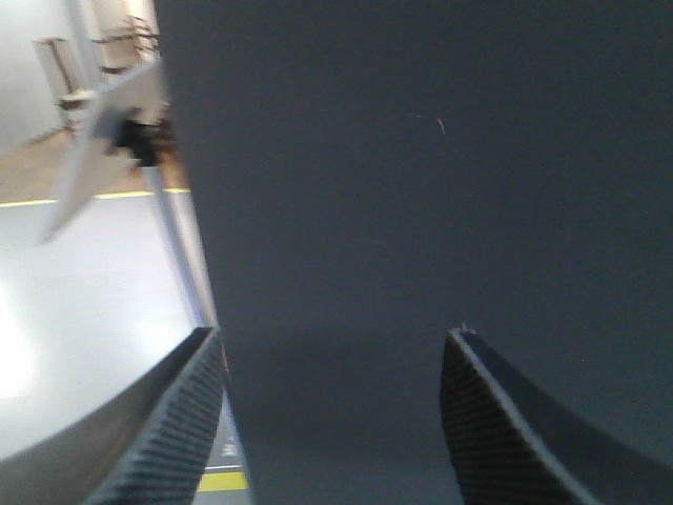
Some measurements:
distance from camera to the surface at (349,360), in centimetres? Close to 43.7 cm.
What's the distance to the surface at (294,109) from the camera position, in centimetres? Roughly 33.1 cm.
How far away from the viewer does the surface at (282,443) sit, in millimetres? The surface at (282,443) sits about 484 mm away.
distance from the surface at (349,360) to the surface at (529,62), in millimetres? Around 266 mm, point to point.
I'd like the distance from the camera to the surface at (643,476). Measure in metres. Depth: 0.066 m.
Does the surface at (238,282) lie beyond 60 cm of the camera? no
